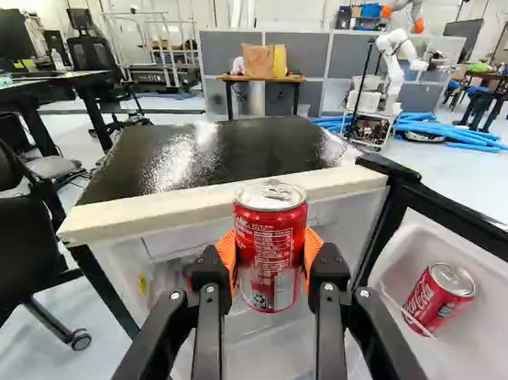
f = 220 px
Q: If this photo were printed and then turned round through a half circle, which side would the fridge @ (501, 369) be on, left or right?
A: left
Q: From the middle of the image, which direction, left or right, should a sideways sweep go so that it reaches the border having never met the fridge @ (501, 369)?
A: left
